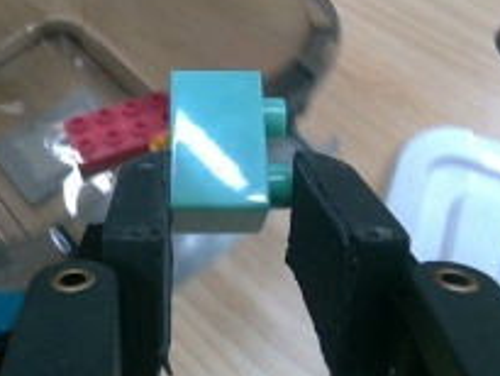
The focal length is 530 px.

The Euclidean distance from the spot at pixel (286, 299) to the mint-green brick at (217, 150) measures 7.1 inches.
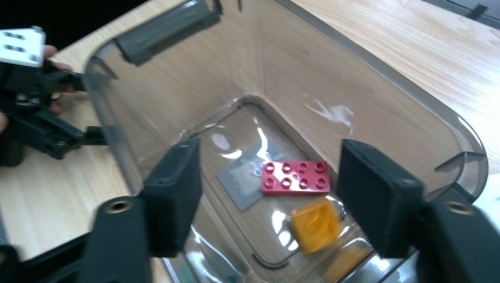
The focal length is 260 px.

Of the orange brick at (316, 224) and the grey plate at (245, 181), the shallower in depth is the orange brick.
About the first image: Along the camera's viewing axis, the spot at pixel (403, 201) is 11.6 inches out.
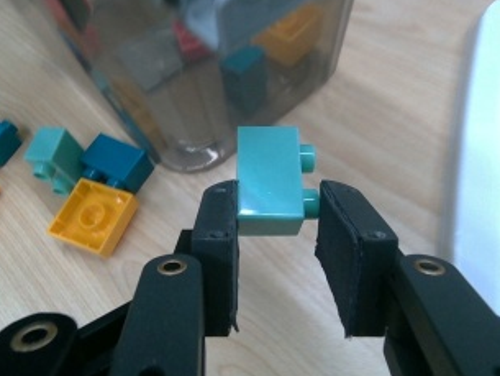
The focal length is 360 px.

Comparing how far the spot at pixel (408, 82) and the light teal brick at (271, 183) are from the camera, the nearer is the light teal brick at (271, 183).
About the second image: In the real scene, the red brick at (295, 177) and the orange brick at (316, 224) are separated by 1.8 inches, point to point.
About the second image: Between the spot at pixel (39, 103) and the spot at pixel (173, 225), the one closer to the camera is the spot at pixel (173, 225).
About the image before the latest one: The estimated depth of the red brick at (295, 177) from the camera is 9.6 inches.
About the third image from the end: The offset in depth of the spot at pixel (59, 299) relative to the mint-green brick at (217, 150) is -1.6 inches.
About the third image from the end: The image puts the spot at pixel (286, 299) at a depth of 10.6 inches.
